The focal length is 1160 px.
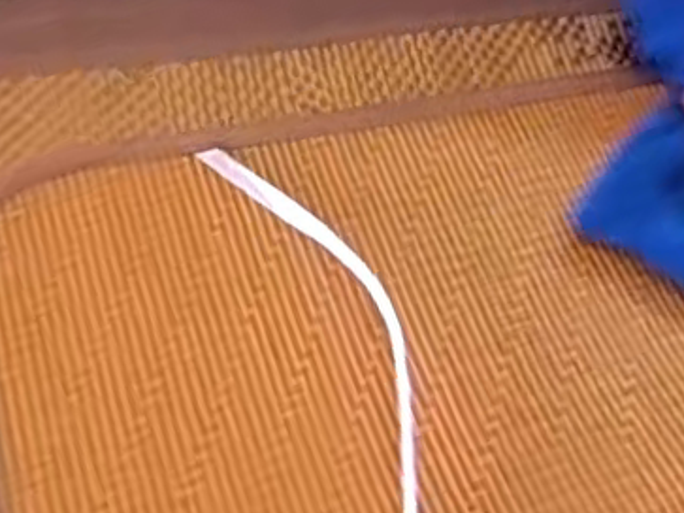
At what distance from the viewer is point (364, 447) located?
45.6 centimetres

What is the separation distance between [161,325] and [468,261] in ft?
0.451

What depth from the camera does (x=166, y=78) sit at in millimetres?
569

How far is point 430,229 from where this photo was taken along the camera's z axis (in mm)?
524

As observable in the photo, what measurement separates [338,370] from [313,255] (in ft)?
0.186

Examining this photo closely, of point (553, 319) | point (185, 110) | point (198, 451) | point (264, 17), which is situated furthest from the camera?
point (264, 17)

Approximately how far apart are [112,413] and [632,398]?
0.691ft

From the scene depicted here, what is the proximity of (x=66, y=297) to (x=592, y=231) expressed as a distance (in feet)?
0.767

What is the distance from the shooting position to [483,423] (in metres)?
0.468

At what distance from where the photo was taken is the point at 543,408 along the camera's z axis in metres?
0.475

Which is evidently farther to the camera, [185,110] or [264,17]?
[264,17]

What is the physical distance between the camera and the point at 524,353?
1.615 feet

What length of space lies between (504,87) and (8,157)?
24.1 centimetres

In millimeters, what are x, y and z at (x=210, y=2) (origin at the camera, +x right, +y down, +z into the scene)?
(-70, -135, 621)

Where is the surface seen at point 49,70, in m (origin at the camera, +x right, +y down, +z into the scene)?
(-0.139, -0.089, 0.562)

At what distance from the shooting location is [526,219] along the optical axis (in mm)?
535

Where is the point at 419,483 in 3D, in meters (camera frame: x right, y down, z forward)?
(0.030, 0.087, 0.446)

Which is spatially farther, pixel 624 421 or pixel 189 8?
pixel 189 8

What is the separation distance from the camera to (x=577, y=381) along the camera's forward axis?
48.4 centimetres

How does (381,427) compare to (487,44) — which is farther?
(487,44)

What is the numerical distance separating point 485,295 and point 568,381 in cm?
5.3

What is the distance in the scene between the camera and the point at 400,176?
21.28 inches

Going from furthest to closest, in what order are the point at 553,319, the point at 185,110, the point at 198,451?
1. the point at 185,110
2. the point at 553,319
3. the point at 198,451
